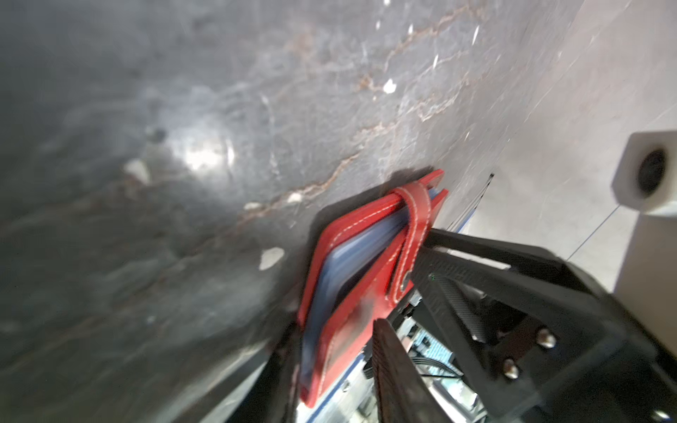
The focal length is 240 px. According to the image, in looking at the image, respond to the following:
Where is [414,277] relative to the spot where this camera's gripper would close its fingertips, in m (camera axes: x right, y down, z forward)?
(0.046, -0.008, 0.045)

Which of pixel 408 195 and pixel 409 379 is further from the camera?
pixel 408 195

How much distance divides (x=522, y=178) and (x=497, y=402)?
1.523ft

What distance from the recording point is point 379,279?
9.5cm

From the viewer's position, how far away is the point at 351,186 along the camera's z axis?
0.08 m

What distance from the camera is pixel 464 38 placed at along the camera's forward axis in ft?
0.30

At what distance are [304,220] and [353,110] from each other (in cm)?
3.1

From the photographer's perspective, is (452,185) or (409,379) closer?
(409,379)

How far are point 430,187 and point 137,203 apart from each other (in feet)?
0.43

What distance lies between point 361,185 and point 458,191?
0.20 m

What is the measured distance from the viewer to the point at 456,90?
11.0 cm

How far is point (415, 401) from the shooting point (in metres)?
0.06

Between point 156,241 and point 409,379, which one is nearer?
point 156,241

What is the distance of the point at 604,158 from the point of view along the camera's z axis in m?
0.38

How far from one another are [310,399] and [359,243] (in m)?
0.06

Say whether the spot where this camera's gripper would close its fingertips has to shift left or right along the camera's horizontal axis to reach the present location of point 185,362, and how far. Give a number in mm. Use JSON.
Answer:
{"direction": "left", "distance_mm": 37}

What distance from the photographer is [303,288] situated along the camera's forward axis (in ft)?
0.28

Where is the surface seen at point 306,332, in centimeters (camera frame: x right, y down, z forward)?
(-1.1, 4.4, 8.5)

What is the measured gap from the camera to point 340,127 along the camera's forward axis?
6.1cm

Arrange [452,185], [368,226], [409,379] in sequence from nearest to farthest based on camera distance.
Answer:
[409,379] < [368,226] < [452,185]

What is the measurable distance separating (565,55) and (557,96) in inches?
2.19

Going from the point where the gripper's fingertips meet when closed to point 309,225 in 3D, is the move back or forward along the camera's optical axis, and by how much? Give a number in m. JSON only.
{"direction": "back", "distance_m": 0.023}

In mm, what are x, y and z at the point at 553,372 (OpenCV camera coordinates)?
(92, 69, 101)

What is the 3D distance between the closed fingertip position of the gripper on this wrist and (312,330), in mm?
17

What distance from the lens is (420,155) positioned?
0.11 metres

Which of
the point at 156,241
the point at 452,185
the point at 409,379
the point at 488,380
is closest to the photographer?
the point at 156,241

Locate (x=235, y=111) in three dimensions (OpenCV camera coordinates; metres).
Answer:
(-0.017, -0.014, 0.039)
